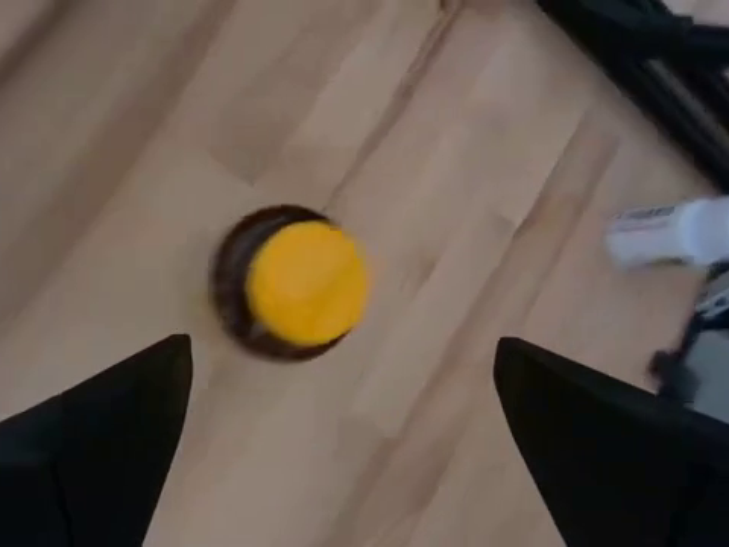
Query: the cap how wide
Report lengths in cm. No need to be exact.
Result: The real width of the cap is roughly 7 cm.
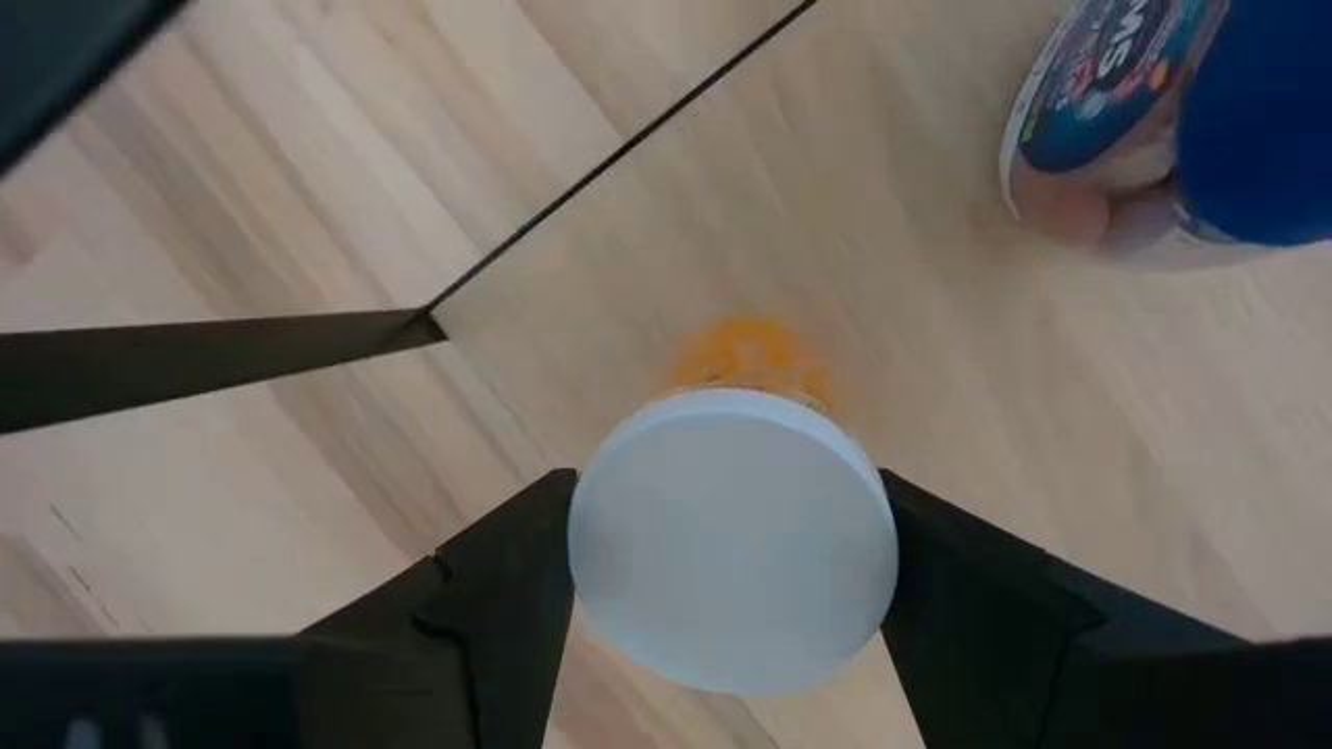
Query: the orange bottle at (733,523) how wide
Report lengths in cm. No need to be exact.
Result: The real width of the orange bottle at (733,523) is roughly 4 cm.
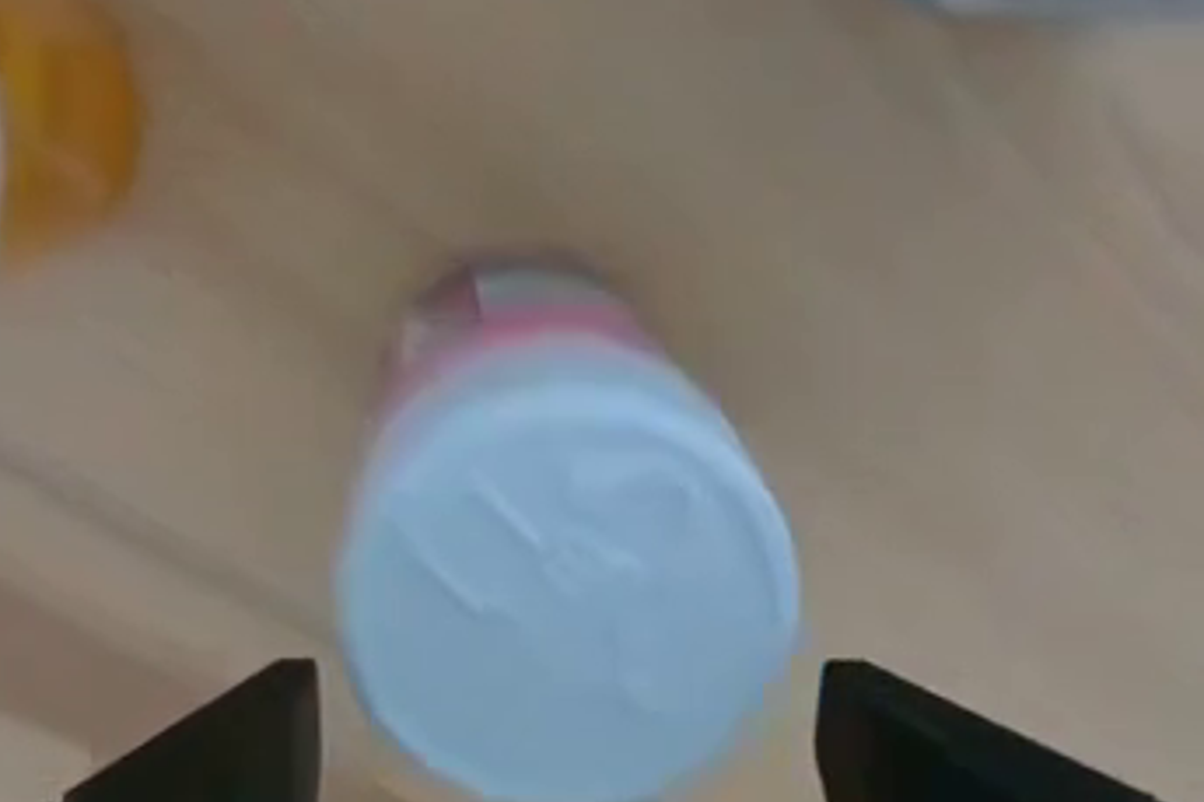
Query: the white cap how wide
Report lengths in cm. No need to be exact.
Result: The real width of the white cap is roughly 4 cm.
